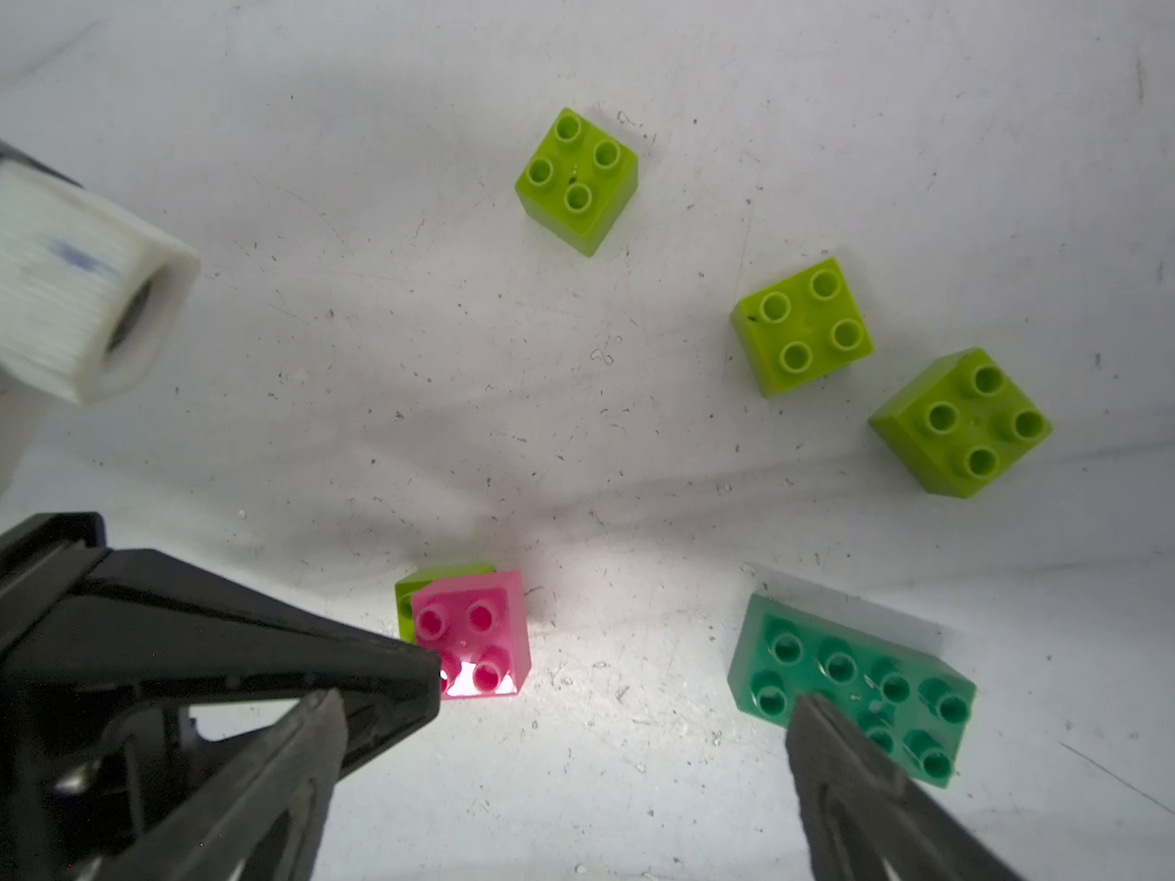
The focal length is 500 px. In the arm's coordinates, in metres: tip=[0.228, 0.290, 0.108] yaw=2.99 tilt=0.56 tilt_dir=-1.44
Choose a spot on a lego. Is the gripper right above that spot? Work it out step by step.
Lego: at (470, 638)
Where the gripper would land: (616, 602)
Error right in the image ≈ -0.042 m
Error up in the image ≈ -0.003 m
Image right, in the arm's axes = (cos(yaw), sin(yaw)) = (cos(2.99), sin(2.99)) = (-0.989, 0.151)
Image up, in the arm's axes = (-sin(yaw), cos(yaw)) = (-0.151, -0.989)
Move = error right × image right + error up × image up = -0.042 × (-0.989, 0.151) + (-0.003) × (-0.151, -0.989) = (0.042, -0.003) m
Target = tip + move = (0.228, 0.290) + (0.042, -0.003) = (0.270, 0.287) m
Length of the move = √(0.042² + (-0.003)²) = 0.042 m
Lined up (within 0.02 m)? 0.042 ≥ 0.02, so no
